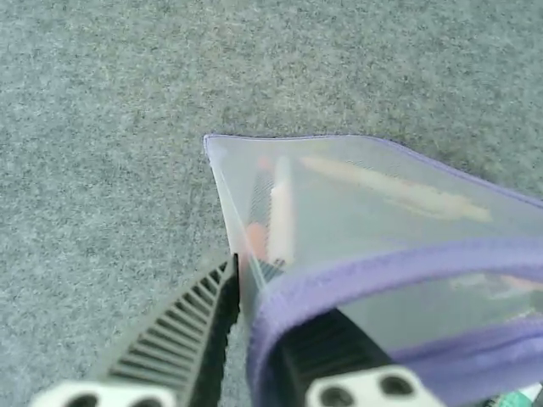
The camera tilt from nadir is 11°.
